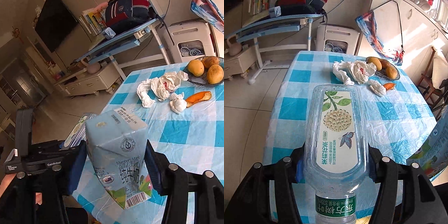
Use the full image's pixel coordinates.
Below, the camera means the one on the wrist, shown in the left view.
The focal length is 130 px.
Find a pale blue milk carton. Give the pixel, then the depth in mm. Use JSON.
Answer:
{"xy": [118, 151], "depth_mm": 94}

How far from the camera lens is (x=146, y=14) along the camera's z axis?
0.590m

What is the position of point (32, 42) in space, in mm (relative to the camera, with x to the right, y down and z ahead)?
(-2049, -1781, 2426)

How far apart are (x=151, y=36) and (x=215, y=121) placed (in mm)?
1125

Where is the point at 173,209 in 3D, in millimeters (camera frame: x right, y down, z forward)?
(28, 45, 40)

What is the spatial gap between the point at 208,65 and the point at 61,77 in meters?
2.531

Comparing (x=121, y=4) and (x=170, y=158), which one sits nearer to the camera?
(x=170, y=158)

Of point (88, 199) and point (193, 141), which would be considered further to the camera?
point (88, 199)

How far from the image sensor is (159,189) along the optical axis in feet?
0.215

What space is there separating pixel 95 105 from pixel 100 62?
1.802ft

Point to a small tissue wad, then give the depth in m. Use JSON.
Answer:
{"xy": [178, 103], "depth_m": 0.248}

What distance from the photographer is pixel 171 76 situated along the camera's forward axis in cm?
30.0

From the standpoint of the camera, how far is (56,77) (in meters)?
2.380

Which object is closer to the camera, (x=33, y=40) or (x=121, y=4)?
(x=121, y=4)

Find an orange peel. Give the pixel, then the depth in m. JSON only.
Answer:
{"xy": [198, 98], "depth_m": 0.229}

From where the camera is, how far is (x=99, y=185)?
0.743 ft

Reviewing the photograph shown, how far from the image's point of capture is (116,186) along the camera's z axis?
10.8 centimetres

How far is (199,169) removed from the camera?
0.478 ft

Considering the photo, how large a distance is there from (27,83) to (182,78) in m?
5.270

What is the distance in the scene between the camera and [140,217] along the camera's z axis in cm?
14.0
